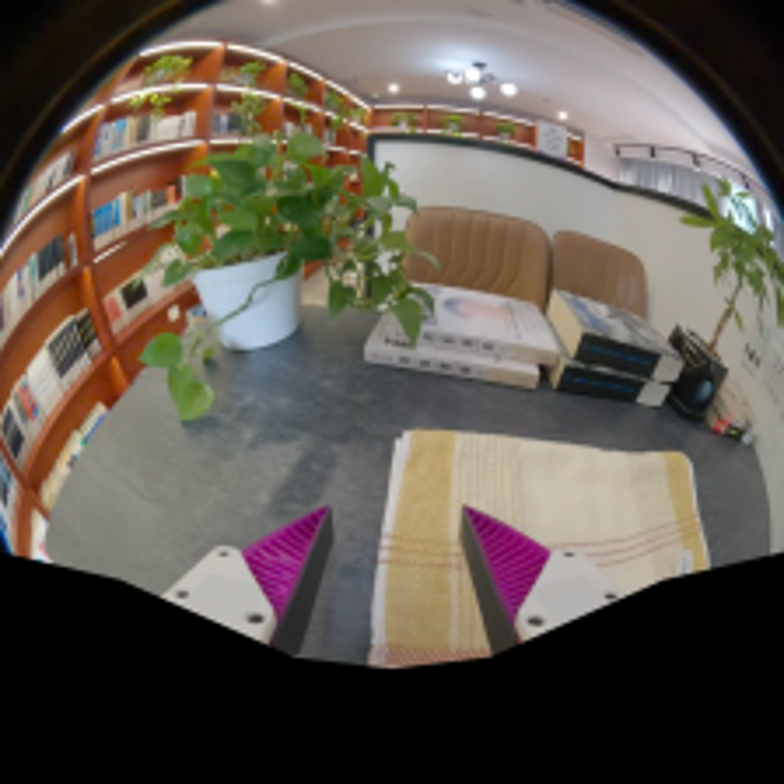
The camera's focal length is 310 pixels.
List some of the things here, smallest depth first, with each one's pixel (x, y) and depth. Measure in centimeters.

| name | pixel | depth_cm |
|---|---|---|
| yellow striped cloth | [635, 516] | 18.9 |
| potted green plant | [246, 229] | 24.8 |
| black and beige book | [589, 330] | 29.8 |
| black and beige book | [568, 372] | 32.6 |
| white thick book | [495, 327] | 35.8 |
| white thick book | [383, 344] | 36.2 |
| brown leather chair | [589, 267] | 74.6 |
| brown leather chair | [474, 250] | 75.4 |

